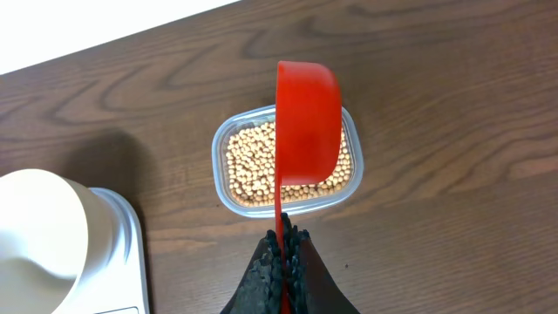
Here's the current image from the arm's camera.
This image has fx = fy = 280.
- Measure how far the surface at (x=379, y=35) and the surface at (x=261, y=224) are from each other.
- 308 millimetres
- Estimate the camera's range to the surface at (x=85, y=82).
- 454 millimetres
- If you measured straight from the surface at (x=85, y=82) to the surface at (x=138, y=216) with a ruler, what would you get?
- 242 millimetres
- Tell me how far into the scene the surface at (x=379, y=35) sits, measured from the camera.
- 395 millimetres
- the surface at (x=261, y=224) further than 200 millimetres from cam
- yes
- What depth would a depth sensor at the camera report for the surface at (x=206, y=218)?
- 379 millimetres
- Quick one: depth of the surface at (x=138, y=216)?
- 394 millimetres
